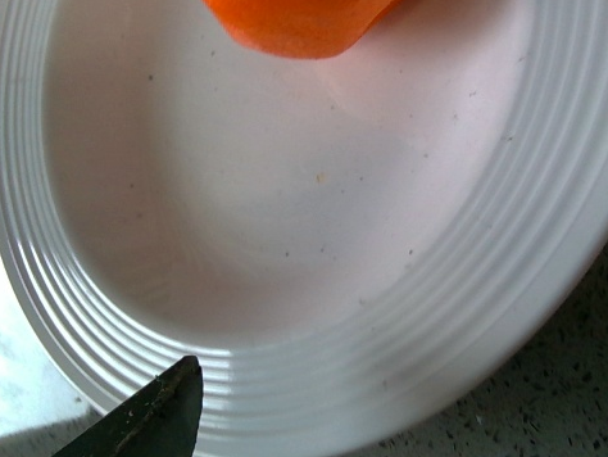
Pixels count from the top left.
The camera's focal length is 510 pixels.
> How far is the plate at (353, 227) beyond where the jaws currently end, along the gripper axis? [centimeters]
5.5 centimeters forward.
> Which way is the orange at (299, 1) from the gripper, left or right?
Confirmed: left.
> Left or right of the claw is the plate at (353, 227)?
Left, no doubt.
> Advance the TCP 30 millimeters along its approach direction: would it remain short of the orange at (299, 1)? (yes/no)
Yes.
